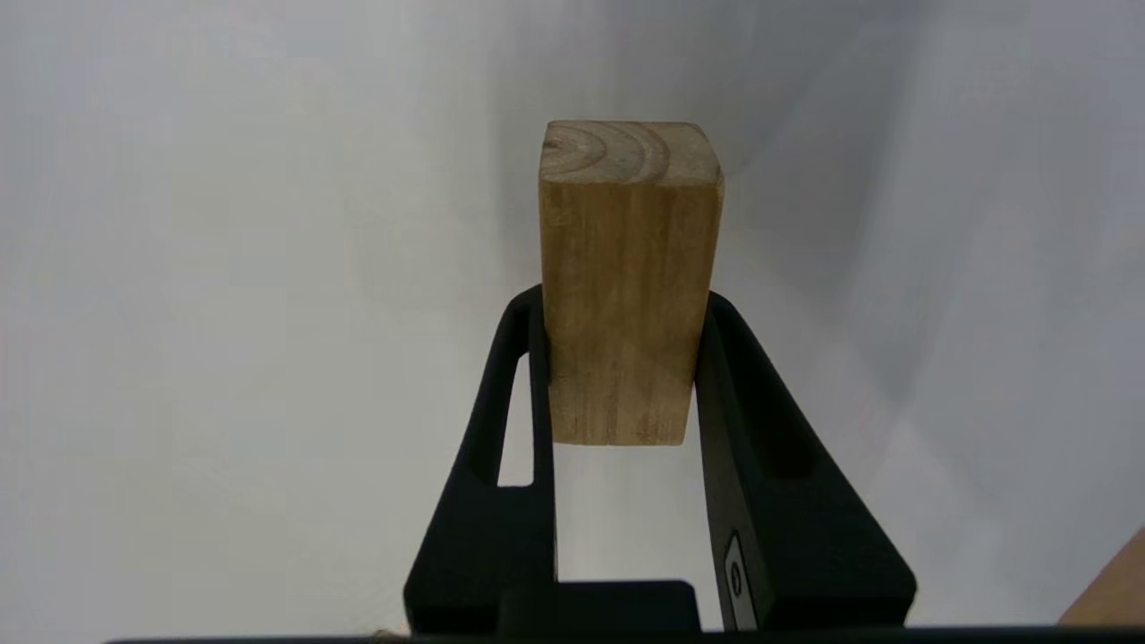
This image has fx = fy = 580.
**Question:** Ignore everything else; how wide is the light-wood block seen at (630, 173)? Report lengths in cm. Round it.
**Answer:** 3 centimetres

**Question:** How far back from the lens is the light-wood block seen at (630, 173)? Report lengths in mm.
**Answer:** 89 millimetres

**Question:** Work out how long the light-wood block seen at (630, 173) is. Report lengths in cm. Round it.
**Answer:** 6 centimetres

